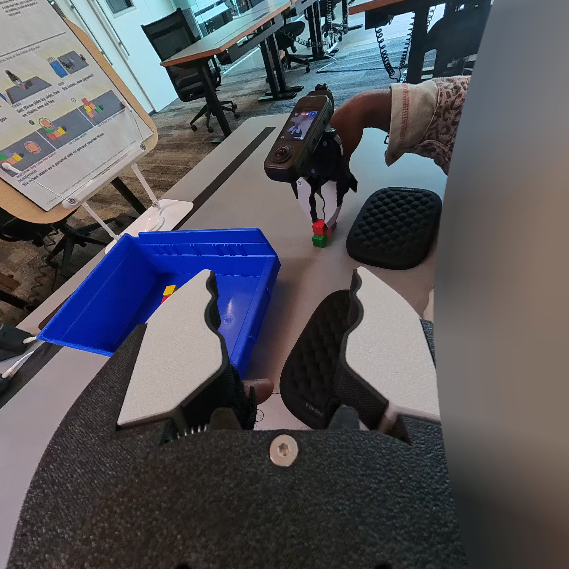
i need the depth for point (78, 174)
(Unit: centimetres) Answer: Approximately 46.3 centimetres
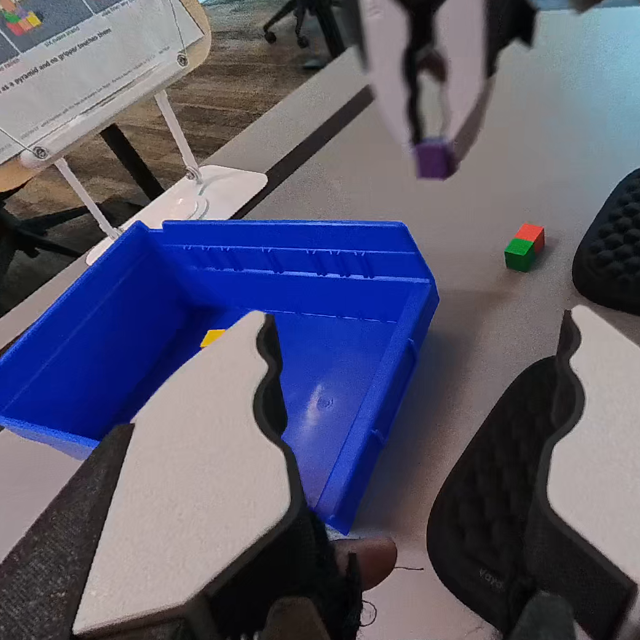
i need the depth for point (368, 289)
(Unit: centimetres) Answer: Approximately 42.6 centimetres
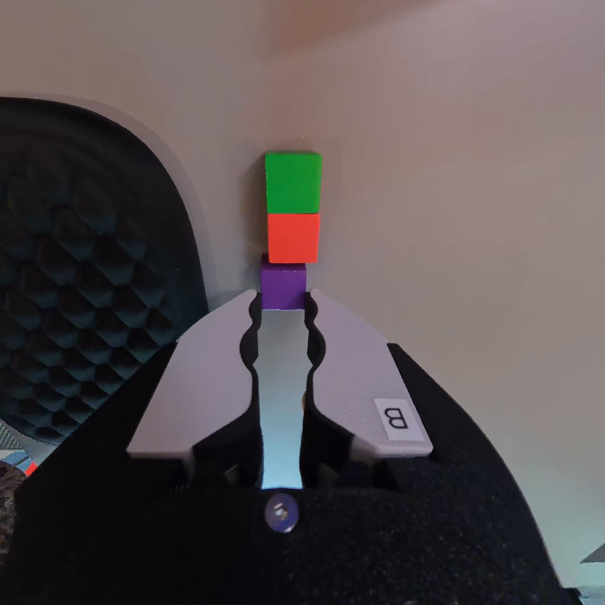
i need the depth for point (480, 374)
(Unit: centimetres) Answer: Approximately 19.6 centimetres
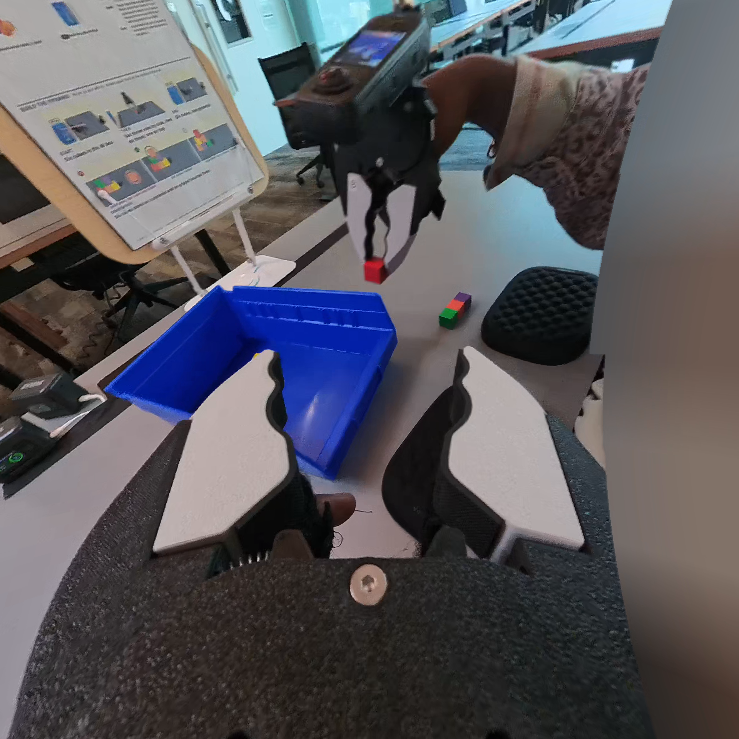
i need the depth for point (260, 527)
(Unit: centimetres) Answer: Approximately 6.7 centimetres
